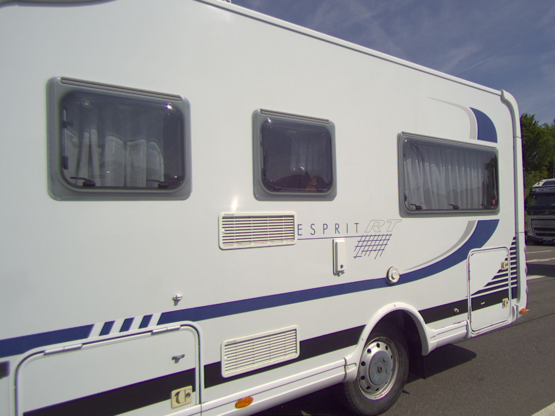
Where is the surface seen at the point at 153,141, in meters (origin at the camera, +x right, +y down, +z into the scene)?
(-0.62, -0.32, 1.79)

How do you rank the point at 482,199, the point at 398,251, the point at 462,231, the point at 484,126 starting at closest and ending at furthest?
the point at 398,251
the point at 462,231
the point at 484,126
the point at 482,199

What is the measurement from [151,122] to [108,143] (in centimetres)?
22

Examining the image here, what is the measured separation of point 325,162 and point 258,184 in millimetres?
497

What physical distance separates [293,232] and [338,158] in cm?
56

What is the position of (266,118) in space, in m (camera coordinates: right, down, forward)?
(-0.06, -0.49, 1.96)

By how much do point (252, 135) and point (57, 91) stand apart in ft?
3.11

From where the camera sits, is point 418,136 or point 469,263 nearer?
point 418,136

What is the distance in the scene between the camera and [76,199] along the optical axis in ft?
4.60

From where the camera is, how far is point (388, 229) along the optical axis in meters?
2.40

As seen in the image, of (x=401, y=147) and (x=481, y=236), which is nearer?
(x=401, y=147)

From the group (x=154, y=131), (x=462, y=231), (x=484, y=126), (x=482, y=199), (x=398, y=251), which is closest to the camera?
(x=154, y=131)

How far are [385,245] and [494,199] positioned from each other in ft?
5.09

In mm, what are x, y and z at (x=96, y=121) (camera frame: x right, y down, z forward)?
(-845, -391, 1669)

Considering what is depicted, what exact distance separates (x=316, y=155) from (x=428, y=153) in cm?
114

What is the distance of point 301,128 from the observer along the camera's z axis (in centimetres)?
217

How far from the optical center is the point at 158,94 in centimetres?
162

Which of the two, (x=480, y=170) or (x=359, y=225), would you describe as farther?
(x=480, y=170)

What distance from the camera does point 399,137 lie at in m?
2.48

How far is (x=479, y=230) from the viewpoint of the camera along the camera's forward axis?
2.96 m

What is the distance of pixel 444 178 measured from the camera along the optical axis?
2.93 metres

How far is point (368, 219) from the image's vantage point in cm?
230

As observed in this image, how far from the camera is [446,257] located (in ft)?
8.95
